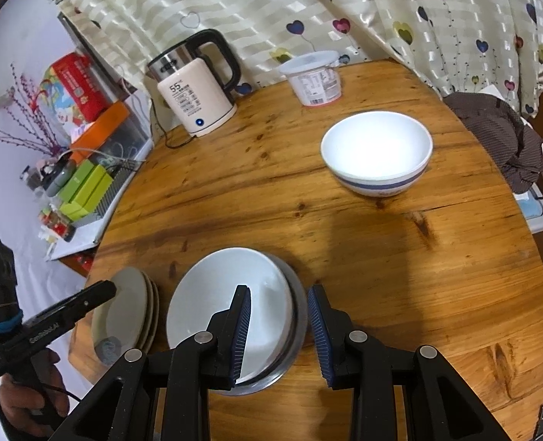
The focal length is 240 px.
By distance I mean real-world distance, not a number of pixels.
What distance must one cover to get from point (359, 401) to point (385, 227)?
7.60 inches

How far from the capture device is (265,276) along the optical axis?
16.7 centimetres

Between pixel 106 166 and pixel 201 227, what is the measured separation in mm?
581

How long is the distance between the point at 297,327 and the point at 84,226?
0.822 meters

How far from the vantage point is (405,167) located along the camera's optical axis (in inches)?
8.44

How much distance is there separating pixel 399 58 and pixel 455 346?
59.3 centimetres

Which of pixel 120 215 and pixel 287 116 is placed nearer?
pixel 287 116

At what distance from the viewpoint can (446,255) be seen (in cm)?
16.8

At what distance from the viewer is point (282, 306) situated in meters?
0.149

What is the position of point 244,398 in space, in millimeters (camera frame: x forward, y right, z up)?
(167, -26, -159)

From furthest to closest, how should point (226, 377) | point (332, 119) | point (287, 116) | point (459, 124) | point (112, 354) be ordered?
point (287, 116), point (332, 119), point (459, 124), point (112, 354), point (226, 377)

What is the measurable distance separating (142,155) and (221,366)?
854 mm

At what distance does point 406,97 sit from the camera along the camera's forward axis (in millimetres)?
326

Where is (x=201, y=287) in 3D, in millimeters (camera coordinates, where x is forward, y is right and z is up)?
(183, -58, -54)

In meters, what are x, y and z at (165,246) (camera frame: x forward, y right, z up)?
(0.340, -0.165, -0.039)

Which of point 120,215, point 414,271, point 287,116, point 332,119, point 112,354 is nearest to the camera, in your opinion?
point 414,271

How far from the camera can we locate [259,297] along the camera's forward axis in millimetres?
161

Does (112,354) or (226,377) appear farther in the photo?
(112,354)

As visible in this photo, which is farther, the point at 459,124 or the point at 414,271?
the point at 459,124

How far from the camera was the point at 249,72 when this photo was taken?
55.3cm

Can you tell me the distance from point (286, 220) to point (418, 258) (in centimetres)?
14.9

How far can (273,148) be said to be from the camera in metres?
0.372

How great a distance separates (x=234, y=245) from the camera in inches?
11.11
